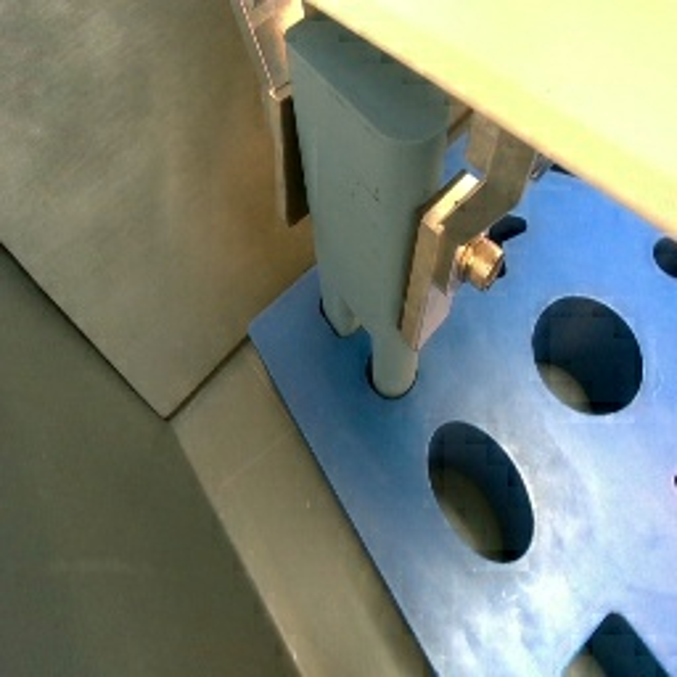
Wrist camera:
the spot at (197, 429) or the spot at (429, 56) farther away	the spot at (197, 429)
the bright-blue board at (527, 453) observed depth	160 mm
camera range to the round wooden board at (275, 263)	no round wooden board in view
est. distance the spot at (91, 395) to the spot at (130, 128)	107 mm
